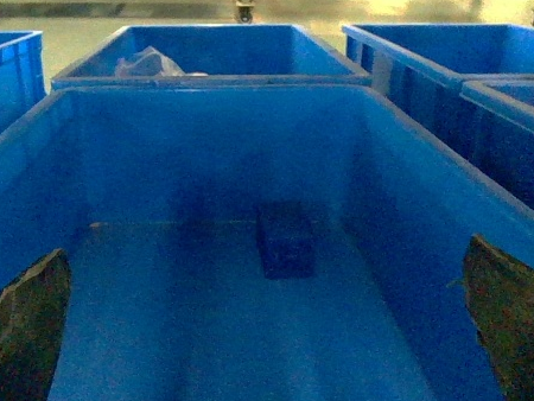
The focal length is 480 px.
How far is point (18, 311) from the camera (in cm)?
8.1
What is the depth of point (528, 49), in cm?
88.1
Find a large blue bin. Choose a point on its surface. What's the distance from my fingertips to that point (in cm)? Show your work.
Where the fingertips would meet: at (263, 266), depth ~ 10.0 cm
Large blue bin: at (280, 46), depth ~ 93.2 cm
Ahead = object depth - fingertip depth = 93.2 - 10.0 = 83.2 cm
Right of the fingertips ~ 10.5 cm
Down from the fingertips ~ -24.1 cm
Distance = sqrt(ahead**2 + right**2 + down**2) = sqrt(83.2**2 + 10.5**2 + (-24.1)**2) = 87.3 cm
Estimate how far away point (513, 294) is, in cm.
8.5
